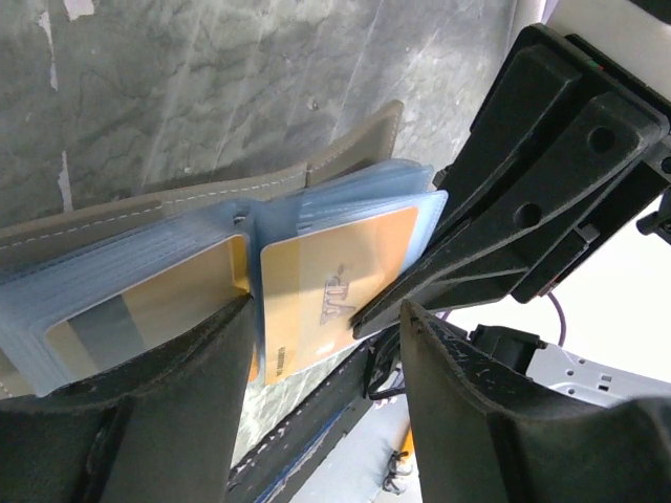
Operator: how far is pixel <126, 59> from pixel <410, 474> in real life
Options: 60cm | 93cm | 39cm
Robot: 93cm
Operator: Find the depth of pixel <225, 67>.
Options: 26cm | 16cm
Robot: 16cm
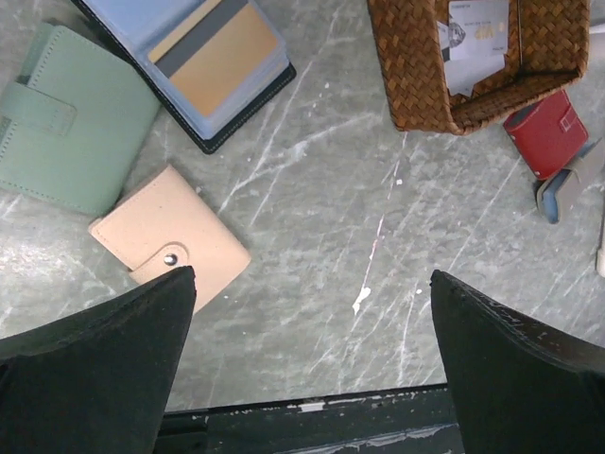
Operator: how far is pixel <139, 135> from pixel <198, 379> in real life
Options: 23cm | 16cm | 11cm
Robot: 23cm
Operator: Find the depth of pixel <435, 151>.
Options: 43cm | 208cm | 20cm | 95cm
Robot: 43cm
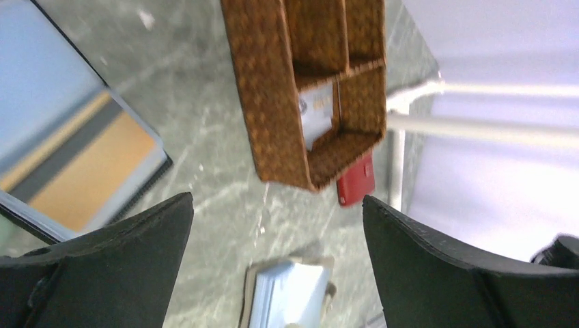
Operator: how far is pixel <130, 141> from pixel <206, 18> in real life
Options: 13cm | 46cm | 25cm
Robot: 13cm
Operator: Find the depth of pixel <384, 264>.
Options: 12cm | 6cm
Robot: 12cm
